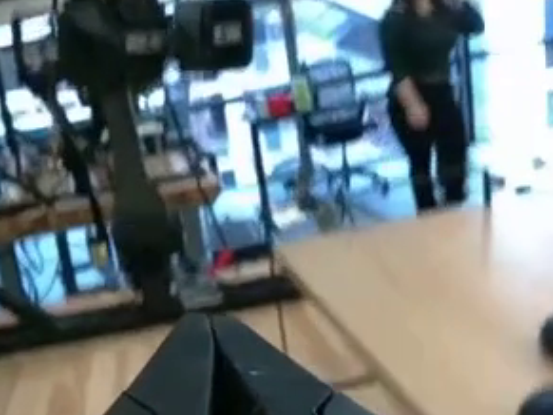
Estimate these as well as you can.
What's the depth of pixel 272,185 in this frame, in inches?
159.3 inches
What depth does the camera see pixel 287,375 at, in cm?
8.2 centimeters
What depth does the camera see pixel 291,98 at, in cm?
469.5 centimeters
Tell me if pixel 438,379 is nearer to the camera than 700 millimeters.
yep
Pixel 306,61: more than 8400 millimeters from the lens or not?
nope
